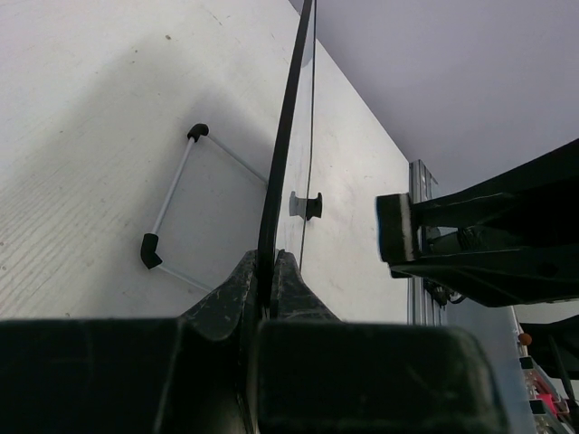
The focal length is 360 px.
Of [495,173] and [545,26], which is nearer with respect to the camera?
[545,26]

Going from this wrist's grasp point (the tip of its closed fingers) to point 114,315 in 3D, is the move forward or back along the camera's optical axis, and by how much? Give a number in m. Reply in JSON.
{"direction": "forward", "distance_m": 0.076}

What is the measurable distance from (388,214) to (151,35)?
0.967 ft

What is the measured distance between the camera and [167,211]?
0.932 ft

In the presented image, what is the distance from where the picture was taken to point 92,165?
25.2cm

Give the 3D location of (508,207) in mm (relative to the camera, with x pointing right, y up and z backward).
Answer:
(134, 8, -209)

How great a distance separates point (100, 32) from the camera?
300 mm

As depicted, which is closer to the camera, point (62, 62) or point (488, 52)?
point (62, 62)

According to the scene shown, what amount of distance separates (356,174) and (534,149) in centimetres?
51.7

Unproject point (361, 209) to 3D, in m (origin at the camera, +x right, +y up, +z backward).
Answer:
(0.120, 0.017, -0.542)

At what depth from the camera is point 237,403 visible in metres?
0.066

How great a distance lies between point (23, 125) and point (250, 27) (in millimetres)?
363

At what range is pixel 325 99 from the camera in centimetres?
59.5

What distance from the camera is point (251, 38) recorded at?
19.30 inches

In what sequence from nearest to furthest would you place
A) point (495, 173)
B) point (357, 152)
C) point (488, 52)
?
point (357, 152) < point (488, 52) < point (495, 173)

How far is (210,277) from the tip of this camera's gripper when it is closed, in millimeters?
155

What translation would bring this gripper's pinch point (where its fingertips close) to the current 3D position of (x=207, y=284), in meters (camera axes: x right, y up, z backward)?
(-0.055, -0.035, -0.137)

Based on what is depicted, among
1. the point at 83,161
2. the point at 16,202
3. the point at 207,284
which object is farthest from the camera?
the point at 207,284

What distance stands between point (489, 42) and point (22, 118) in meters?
0.776

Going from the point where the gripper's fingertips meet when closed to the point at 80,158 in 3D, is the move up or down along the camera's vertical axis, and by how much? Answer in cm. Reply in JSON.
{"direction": "up", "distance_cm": 6.0}

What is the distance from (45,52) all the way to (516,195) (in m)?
0.326

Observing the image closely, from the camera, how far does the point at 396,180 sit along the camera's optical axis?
70.5cm

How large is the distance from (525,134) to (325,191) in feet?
1.918

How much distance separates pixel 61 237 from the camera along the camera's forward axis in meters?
0.219

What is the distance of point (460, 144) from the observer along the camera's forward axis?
2.746ft

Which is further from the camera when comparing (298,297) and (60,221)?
(60,221)

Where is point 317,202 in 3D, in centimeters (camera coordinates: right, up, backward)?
(4.2, 2.2, -43.0)
